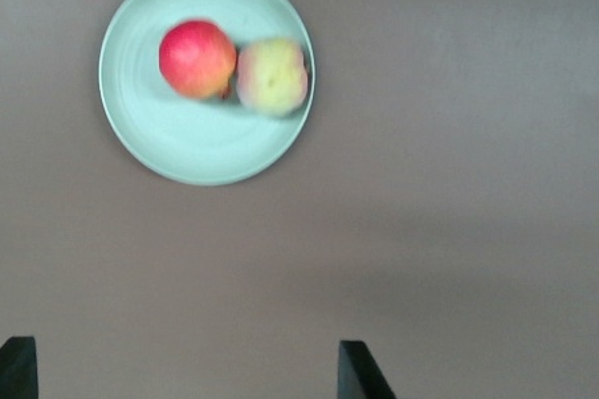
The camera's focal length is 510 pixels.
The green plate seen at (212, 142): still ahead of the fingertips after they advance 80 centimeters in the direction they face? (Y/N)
N
